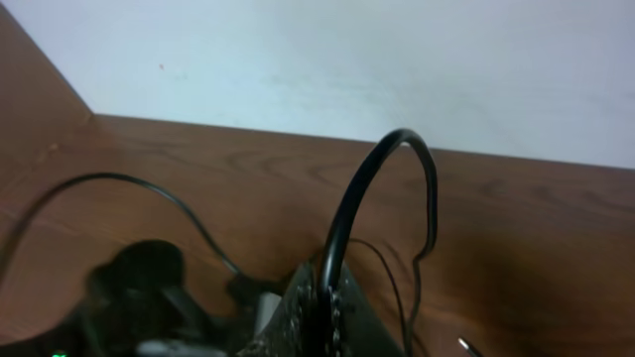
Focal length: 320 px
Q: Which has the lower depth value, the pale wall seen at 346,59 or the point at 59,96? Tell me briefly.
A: The nearer one is the pale wall seen at 346,59.
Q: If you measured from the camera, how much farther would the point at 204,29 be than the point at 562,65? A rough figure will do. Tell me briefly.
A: Around 13 centimeters deeper.
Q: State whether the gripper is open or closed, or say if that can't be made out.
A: It can't be made out, because the dark parts at the bottom of the view are too blurry and cut off to show clear gripper jaws.
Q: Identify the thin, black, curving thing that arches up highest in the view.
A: A black cable
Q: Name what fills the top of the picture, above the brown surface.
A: It is a plain, pale surface that looks like a wall.
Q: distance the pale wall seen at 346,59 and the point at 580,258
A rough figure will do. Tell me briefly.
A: About 49 centimeters, straight-line.
